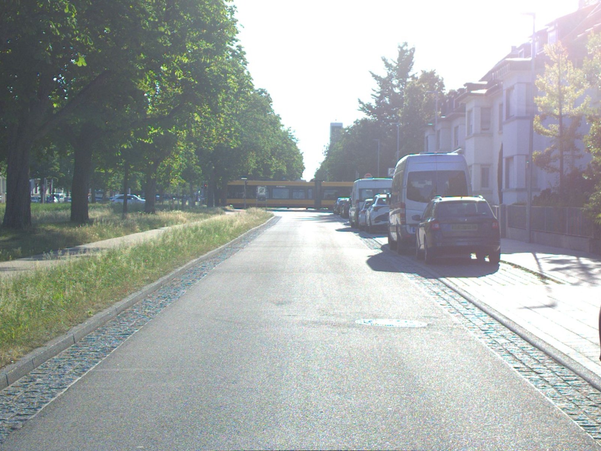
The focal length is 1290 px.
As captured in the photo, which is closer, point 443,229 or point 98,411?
point 98,411

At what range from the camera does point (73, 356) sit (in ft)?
40.7

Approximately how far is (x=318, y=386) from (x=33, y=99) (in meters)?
24.1

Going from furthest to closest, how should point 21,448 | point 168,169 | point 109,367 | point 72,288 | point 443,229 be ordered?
point 168,169
point 443,229
point 72,288
point 109,367
point 21,448

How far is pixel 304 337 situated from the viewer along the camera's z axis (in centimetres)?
1378

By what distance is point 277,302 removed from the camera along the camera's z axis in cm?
1820

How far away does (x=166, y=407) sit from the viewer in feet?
30.0

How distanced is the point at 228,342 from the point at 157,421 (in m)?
4.73

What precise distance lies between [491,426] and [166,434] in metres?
2.22

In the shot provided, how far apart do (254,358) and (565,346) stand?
3589 mm

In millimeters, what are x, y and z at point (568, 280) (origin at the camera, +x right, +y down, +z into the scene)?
(4867, 995, 23364)

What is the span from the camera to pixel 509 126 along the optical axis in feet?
221

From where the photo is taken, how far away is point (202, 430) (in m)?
8.34

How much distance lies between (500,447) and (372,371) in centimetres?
324

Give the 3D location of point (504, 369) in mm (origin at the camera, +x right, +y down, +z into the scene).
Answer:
(1855, 1297, 11698)

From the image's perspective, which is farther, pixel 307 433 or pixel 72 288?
pixel 72 288

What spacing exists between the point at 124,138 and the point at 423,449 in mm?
39685

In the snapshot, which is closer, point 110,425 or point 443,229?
point 110,425

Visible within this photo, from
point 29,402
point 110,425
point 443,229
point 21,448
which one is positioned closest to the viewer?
point 21,448

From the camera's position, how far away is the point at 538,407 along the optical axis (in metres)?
9.52

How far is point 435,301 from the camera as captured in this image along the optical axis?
63.2 feet

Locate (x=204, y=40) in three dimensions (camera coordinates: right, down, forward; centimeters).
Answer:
(-285, -545, 3807)

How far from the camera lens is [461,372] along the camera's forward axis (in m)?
11.4
